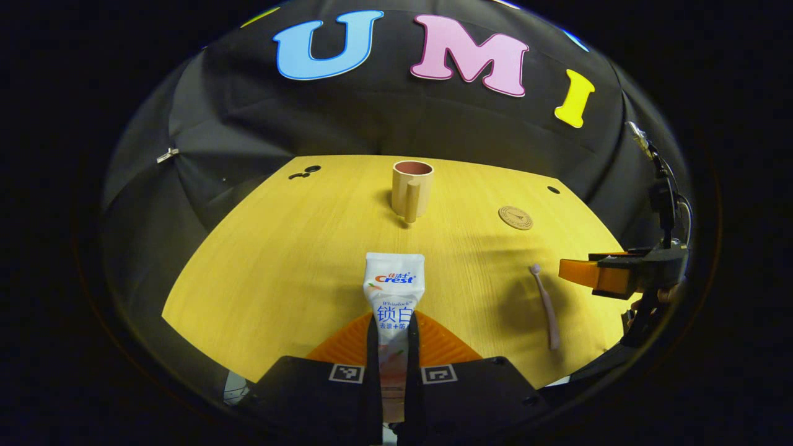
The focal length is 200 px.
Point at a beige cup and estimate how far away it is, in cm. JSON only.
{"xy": [414, 203], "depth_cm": 33.1}
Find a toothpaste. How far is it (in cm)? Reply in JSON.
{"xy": [394, 270], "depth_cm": 14.7}
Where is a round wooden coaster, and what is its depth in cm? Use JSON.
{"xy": [513, 215], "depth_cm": 40.7}
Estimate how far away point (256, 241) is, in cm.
31.7
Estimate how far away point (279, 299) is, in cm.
23.4
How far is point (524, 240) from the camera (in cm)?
34.6
